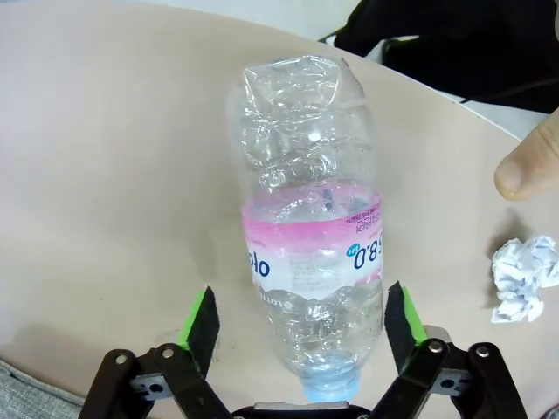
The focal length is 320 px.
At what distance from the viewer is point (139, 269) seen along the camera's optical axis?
156 mm

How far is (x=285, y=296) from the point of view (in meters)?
0.115

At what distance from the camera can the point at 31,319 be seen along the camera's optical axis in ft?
0.528

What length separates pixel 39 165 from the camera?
13.3 cm

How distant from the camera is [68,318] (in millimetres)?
163

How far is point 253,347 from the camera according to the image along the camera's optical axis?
0.179 meters

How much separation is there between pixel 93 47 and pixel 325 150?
0.405 feet

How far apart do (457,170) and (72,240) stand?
21.5 centimetres

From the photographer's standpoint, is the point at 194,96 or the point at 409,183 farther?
the point at 409,183

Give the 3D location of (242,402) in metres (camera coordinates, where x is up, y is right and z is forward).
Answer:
(-0.132, -0.029, 0.194)

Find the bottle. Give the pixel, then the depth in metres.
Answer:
(305,219), 0.103 metres

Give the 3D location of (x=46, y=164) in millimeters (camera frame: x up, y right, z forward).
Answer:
(27, -126, 134)

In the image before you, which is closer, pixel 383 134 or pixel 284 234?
pixel 284 234

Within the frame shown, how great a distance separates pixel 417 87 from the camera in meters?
0.139

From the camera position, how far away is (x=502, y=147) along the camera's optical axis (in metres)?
0.153

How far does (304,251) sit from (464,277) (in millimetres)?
132

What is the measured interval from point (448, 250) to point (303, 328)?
0.105m

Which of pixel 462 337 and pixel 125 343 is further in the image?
pixel 462 337
